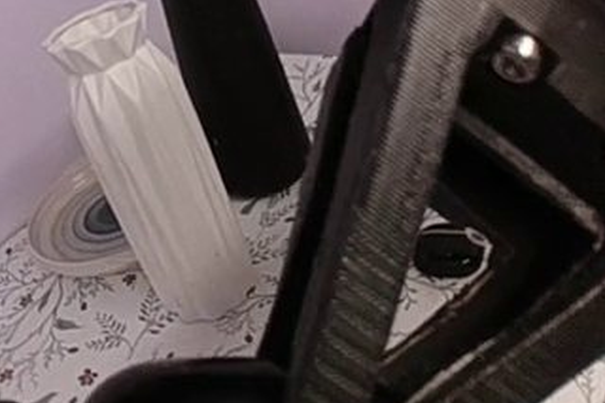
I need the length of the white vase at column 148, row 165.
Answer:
about 24.5 centimeters
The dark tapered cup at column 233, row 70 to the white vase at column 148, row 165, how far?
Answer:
about 15.1 centimeters
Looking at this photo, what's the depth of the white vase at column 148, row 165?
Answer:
about 41.0 centimeters
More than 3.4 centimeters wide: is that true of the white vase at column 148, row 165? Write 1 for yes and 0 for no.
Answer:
1
